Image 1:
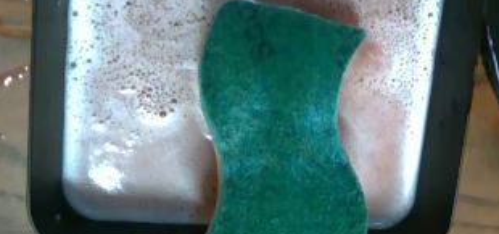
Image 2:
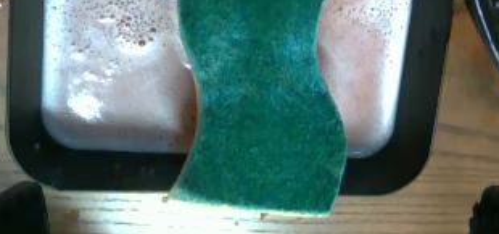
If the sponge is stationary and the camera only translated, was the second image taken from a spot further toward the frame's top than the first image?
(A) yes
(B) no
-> (B) no
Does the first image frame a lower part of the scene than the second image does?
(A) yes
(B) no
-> (B) no
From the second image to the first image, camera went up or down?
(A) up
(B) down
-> (A) up
